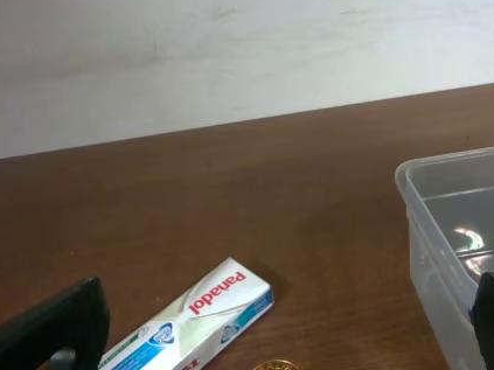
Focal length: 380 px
> Distance and direction, both horizontal and vertical, from the gripper's aim to the box seen at (195, 327), in m? Digits only. Count right and down as positive.
-0.067, +0.141
> How much does the wrist need to advance for the fingertips to be even with the box seen at (195, 327), in m? Digits only.
0.108
